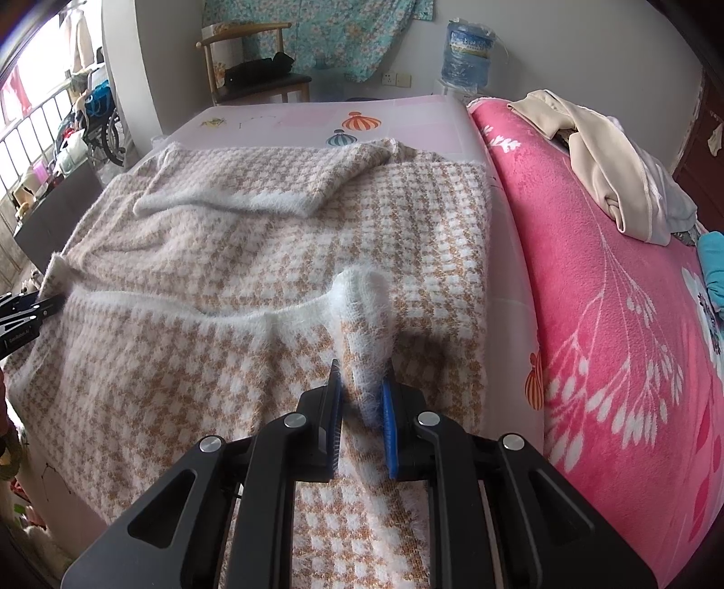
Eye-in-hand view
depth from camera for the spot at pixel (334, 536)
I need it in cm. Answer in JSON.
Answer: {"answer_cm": 10.0}
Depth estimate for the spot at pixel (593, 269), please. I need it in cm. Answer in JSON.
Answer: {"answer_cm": 17.8}
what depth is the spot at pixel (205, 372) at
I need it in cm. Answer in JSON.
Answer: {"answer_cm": 13.8}
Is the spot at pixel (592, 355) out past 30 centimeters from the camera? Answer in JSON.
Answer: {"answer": false}
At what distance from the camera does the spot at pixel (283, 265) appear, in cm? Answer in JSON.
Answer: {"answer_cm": 16.4}
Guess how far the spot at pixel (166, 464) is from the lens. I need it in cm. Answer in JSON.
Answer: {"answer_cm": 10.7}
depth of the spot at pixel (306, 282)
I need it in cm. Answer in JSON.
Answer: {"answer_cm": 15.4}
